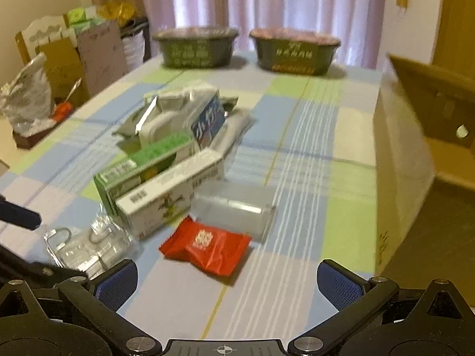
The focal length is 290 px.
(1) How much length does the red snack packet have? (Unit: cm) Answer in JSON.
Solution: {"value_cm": 6.9}
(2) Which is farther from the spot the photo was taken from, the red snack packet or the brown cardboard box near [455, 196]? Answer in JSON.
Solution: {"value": "red snack packet"}
